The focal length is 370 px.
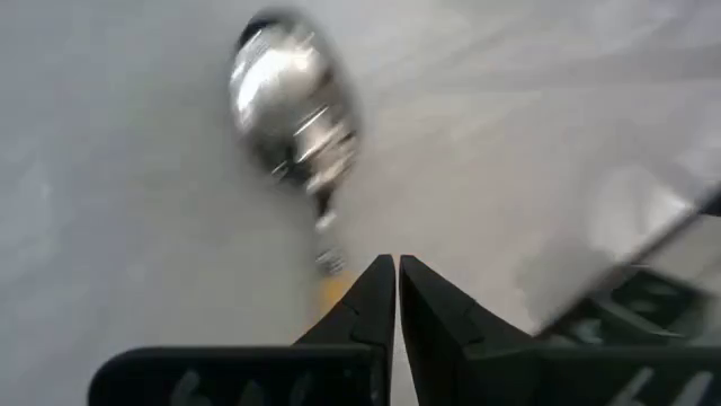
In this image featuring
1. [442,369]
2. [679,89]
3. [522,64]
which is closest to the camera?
[442,369]

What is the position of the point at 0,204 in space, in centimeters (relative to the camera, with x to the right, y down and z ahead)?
(-9.9, -0.1, 9.8)

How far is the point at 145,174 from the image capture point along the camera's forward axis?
113 mm

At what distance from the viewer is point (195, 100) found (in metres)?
0.114

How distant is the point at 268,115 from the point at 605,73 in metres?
0.197

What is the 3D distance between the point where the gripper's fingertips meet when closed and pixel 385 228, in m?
0.053

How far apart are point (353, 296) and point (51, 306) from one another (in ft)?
0.323

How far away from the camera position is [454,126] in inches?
6.57

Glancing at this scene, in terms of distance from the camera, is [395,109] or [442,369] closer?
[442,369]

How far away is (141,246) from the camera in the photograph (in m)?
0.117

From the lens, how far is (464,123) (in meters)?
0.169

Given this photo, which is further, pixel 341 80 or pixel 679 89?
pixel 679 89

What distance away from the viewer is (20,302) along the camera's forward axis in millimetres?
105

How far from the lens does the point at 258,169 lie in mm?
129

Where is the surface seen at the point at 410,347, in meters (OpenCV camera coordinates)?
(0.011, 0.034, 0.088)

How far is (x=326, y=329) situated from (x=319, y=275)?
90 mm

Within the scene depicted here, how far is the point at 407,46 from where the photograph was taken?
0.146 meters

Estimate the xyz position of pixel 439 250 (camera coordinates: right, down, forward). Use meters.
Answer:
(0.038, 0.022, 0.181)

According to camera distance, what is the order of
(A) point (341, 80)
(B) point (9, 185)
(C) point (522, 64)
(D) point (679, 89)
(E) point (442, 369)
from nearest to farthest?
(E) point (442, 369) → (B) point (9, 185) → (A) point (341, 80) → (C) point (522, 64) → (D) point (679, 89)

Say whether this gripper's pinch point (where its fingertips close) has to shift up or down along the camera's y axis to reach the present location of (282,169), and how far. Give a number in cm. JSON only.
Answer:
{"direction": "up", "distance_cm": 3.2}

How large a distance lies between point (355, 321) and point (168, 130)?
8.8cm

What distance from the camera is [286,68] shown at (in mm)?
119

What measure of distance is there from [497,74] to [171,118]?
140mm

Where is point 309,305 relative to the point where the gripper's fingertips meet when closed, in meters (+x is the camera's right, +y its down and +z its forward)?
(-0.033, 0.022, 0.043)

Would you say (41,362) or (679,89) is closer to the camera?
(41,362)

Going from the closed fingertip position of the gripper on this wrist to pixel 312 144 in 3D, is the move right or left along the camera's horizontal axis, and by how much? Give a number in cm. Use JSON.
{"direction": "left", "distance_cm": 2.8}
